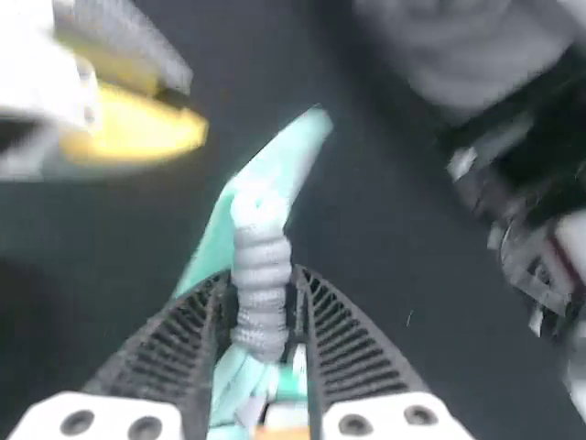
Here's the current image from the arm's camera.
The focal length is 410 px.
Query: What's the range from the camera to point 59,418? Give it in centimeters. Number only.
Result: 7.1
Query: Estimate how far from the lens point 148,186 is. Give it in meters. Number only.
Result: 0.370
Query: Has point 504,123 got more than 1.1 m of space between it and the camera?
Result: Nope.
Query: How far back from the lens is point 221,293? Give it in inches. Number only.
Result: 4.6
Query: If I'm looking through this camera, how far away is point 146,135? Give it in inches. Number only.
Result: 6.5
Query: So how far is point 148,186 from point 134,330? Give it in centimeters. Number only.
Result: 12.4
